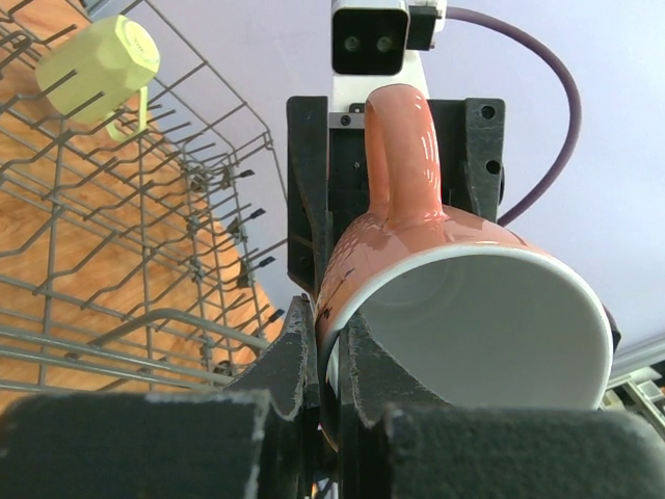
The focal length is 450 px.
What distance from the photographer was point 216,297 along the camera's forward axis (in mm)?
648

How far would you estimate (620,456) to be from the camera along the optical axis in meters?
0.031

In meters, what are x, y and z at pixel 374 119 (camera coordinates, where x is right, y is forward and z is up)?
(0.012, 0.132, 0.038)

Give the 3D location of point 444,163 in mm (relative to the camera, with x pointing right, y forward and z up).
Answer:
(62, 248, 47)

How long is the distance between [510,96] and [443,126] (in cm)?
54.5

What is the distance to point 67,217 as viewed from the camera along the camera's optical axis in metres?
0.471

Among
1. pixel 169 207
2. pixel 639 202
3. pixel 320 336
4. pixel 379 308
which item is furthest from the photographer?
pixel 639 202

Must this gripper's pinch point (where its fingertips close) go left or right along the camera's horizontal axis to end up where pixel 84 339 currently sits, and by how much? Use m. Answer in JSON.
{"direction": "left", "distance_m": 0.238}

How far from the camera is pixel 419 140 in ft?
0.399

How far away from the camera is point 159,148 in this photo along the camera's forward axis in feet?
2.294

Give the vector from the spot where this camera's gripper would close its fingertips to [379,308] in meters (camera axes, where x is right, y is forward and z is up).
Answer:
(0.020, 0.030, -0.005)

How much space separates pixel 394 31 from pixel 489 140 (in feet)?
0.262

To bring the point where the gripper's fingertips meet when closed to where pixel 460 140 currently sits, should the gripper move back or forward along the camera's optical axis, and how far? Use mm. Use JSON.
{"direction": "forward", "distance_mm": 92}

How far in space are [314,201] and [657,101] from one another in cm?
71.2

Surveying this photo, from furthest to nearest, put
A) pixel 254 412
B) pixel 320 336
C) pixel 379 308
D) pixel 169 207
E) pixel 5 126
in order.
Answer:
pixel 169 207, pixel 5 126, pixel 379 308, pixel 320 336, pixel 254 412

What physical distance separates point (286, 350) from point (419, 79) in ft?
0.719

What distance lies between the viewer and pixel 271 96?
78.3cm

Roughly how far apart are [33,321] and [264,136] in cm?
50.1

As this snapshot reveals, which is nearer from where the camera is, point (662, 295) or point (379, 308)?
point (379, 308)

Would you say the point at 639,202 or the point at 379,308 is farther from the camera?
the point at 639,202

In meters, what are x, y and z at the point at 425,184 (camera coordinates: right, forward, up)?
(0.026, 0.123, 0.018)

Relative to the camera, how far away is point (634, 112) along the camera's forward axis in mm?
686

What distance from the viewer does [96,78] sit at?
0.468m

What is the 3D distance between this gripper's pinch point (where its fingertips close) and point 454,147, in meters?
0.140

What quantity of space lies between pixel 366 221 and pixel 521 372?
7.2cm

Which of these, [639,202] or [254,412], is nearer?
[254,412]

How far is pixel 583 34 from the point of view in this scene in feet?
2.192
